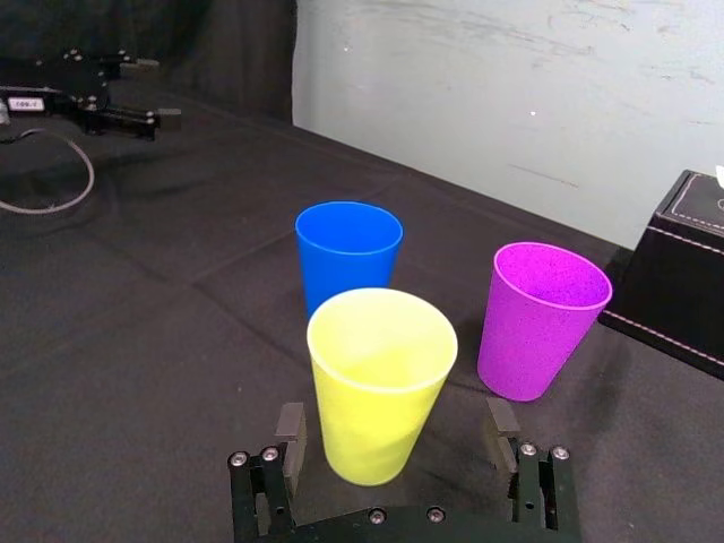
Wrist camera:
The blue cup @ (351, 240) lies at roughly 0.303 m from the camera.
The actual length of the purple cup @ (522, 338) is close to 0.093 m.
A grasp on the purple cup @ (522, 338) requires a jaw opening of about 0.055 m.
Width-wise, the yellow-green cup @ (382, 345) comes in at 0.053 m.
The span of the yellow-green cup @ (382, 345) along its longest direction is 0.088 m.
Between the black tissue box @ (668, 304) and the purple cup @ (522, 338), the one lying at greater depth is the black tissue box.
